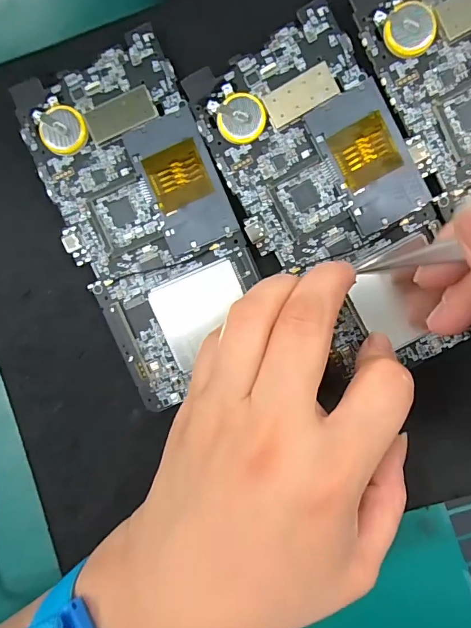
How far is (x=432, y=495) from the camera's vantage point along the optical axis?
184mm

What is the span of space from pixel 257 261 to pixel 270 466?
3.65 inches

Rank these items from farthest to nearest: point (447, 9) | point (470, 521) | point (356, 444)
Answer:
point (470, 521) → point (447, 9) → point (356, 444)

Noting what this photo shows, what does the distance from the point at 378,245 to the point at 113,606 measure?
0.172m

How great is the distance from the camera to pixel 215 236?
0.188 m

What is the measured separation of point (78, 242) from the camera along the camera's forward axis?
19.3 centimetres

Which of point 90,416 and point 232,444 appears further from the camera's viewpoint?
point 90,416

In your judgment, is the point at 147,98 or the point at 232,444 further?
the point at 147,98

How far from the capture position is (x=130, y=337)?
0.635 feet

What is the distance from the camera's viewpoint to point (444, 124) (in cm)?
17.7

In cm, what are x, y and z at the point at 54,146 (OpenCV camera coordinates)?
(-7.9, -7.3, 18.8)

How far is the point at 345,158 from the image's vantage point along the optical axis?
180 mm

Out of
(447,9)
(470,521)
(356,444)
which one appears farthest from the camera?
(470,521)

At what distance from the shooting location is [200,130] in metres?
0.184

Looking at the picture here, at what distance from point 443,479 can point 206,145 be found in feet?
0.593

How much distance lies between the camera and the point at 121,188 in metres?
0.191

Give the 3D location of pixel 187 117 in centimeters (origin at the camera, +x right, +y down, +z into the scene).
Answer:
(-2.1, -8.5, 18.5)

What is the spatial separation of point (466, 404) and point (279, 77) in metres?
0.164

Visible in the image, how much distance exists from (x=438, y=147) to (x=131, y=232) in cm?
13.8

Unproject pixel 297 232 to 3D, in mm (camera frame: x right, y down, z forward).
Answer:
(27, -36, 186)

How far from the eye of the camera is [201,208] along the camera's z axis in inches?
7.31

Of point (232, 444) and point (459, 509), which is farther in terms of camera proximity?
point (459, 509)

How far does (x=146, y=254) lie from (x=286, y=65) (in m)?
0.100
